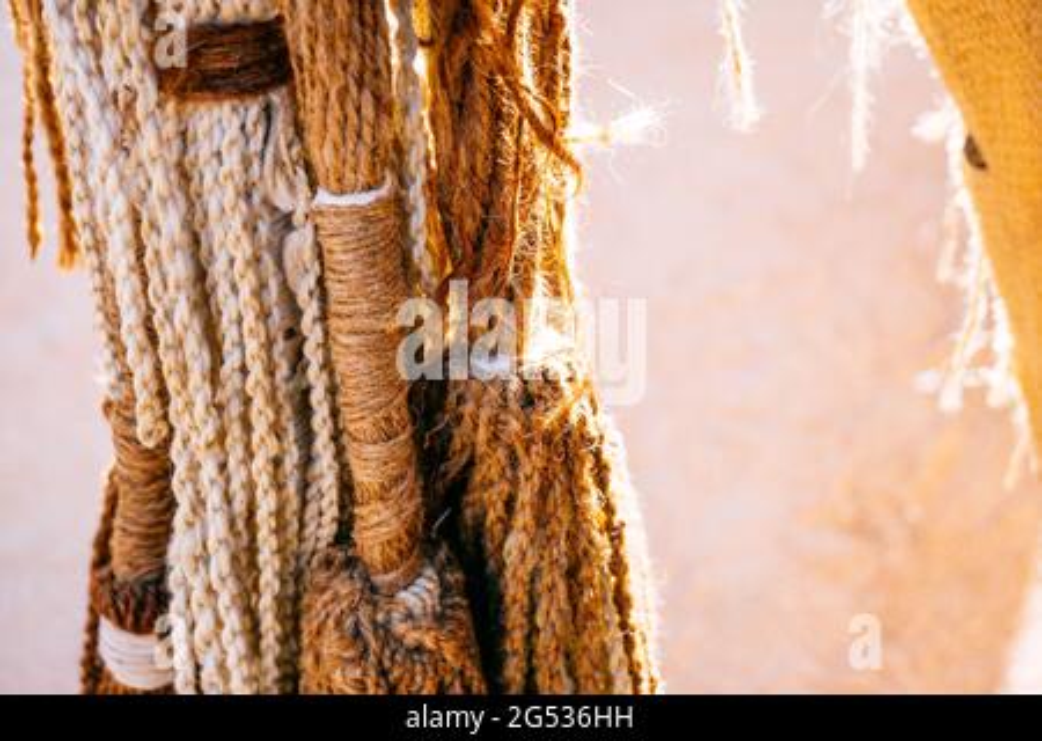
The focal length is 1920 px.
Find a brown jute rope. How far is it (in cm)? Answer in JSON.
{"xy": [373, 383], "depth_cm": 76.4}
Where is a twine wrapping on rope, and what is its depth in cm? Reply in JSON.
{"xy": [228, 61], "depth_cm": 73.2}
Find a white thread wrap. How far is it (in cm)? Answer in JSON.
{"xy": [350, 197], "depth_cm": 74.0}
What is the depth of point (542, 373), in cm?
77.8
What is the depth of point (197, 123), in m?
0.739
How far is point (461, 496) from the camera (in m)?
0.807
